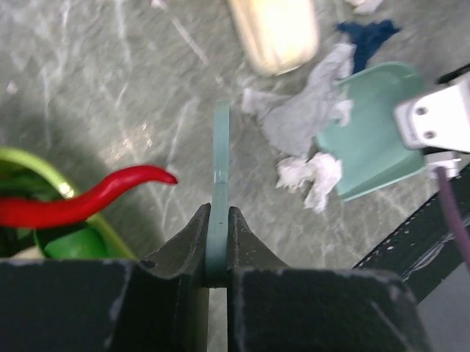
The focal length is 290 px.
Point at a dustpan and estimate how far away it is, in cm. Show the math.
Location: (372, 153)
Edges: (354, 75), (397, 181)
Apparent size = sqrt((397 - 354)^2 + (181 - 75)^2) = 114 px
Real size: about 14.7 cm
Depth = focal length * real size / apparent size = 290 * 14.7 / 114 = 37.4 cm
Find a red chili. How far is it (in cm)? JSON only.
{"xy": [18, 213], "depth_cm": 22.9}
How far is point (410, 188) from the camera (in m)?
0.404
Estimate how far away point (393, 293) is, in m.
0.035
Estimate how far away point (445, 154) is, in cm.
21.6
